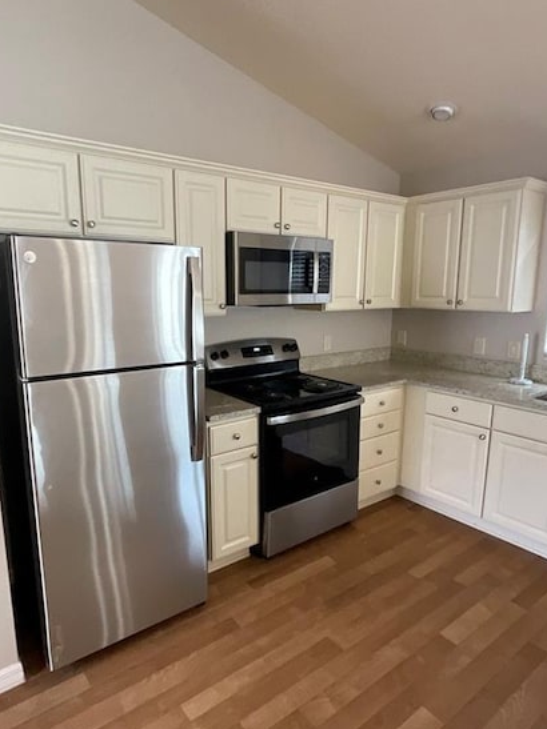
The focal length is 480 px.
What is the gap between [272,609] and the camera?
231cm

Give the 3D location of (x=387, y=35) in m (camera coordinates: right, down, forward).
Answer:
(0.56, -1.62, 2.42)

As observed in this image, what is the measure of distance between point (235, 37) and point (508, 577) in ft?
10.8

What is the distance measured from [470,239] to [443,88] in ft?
3.09

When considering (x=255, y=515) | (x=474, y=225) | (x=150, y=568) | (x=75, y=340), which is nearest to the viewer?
(x=75, y=340)

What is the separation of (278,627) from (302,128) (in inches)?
121

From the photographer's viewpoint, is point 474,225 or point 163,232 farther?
point 474,225

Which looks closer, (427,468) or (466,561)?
(466,561)

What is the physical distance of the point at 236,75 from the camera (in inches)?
118

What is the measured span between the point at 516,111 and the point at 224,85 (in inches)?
68.4

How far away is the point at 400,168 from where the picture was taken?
152 inches

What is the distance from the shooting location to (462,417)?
303 cm

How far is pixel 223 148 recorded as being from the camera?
3.00 metres

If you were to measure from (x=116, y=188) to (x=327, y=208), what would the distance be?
138 centimetres

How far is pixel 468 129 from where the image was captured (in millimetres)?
3150

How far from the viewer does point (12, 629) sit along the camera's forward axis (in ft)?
6.04

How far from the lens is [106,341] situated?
5.97 feet

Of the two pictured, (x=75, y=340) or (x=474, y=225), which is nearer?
(x=75, y=340)

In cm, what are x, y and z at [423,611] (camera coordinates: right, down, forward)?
(73, 120, 231)

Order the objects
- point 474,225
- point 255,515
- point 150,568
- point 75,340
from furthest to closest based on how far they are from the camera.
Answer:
point 474,225
point 255,515
point 150,568
point 75,340

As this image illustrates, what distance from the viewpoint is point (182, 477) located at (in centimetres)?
213

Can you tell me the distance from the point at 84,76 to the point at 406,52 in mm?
1659

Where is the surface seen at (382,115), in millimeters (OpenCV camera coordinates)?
(701, -1613, 3165)
